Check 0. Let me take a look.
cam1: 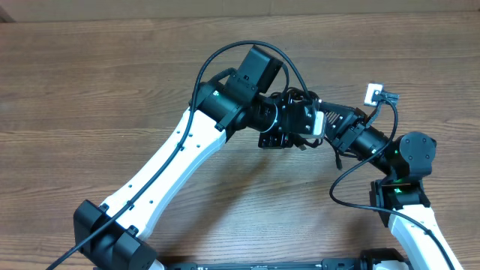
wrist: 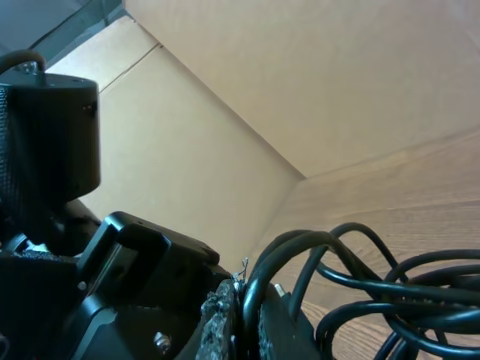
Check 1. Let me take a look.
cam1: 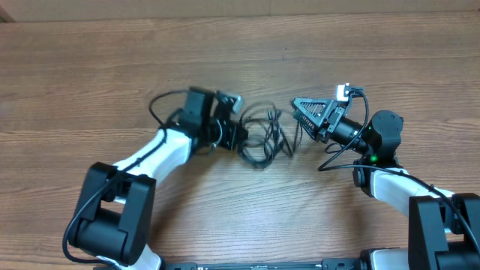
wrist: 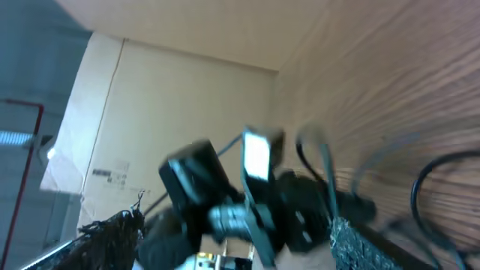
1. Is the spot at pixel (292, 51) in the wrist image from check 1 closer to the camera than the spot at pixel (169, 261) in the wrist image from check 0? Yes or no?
no
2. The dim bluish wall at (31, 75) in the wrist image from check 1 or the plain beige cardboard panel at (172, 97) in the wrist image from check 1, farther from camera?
the dim bluish wall
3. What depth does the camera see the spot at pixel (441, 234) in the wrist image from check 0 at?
around 0.445 metres
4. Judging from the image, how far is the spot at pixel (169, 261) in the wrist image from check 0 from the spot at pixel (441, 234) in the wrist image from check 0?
around 0.444 metres
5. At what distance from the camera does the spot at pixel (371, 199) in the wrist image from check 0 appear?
around 0.657 metres
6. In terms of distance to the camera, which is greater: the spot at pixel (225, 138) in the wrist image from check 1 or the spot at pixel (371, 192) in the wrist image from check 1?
the spot at pixel (225, 138) in the wrist image from check 1
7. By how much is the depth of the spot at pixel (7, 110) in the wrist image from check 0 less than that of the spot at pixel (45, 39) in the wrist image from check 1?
2.641 metres
